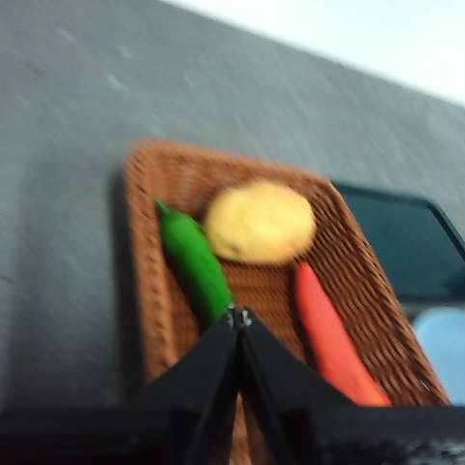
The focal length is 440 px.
Query: If the glossy red-orange tapered toy carrot is handed over to where the rounded yellow-brown potato sits, which way does it travel in the image, left or right?
Result: left
Query: The arm must reach the glossy red-orange tapered toy carrot, starting from the rounded yellow-brown potato; which direction across the image is that, left or right?
Result: right
